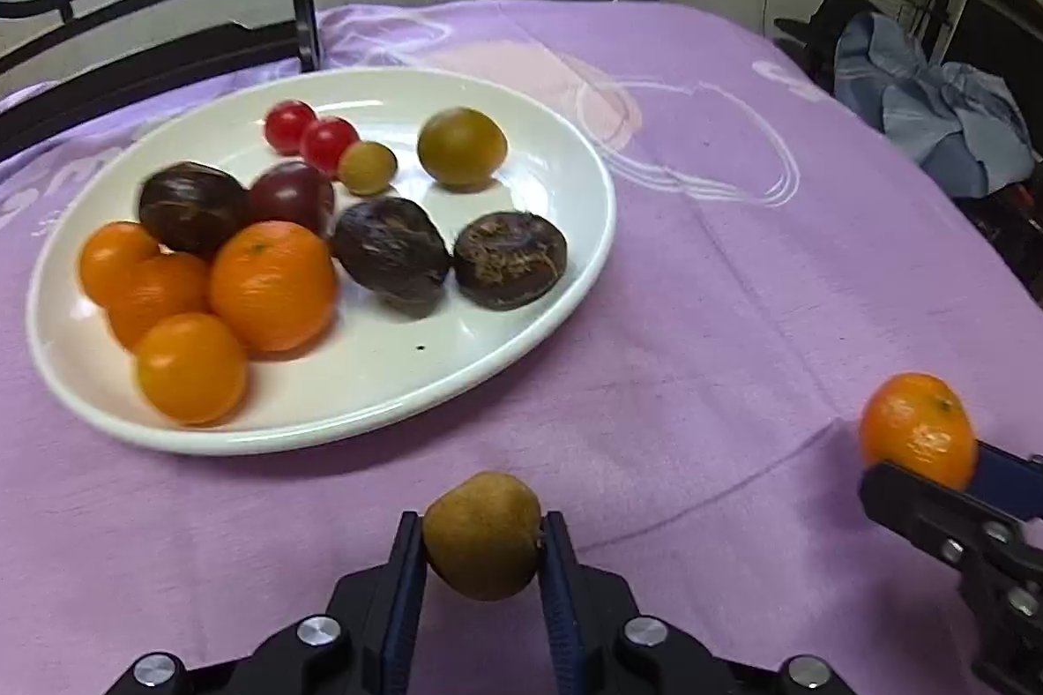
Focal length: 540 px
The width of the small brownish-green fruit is 2.5cm.
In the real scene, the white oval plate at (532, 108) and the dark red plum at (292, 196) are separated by 13.3cm, point to point.
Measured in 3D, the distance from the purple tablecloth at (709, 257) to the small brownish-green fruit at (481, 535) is 18.1cm.
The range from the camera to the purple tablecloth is 22.6cm.
